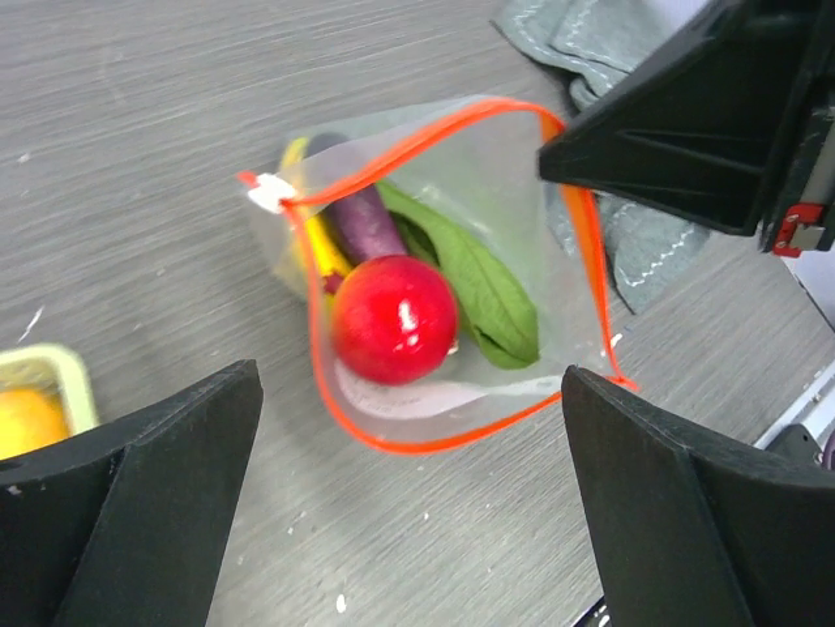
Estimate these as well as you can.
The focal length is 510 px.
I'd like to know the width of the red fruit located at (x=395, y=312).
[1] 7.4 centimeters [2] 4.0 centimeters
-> [1] 7.4 centimeters
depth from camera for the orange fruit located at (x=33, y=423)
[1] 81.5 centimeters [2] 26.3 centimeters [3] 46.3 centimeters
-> [2] 26.3 centimeters
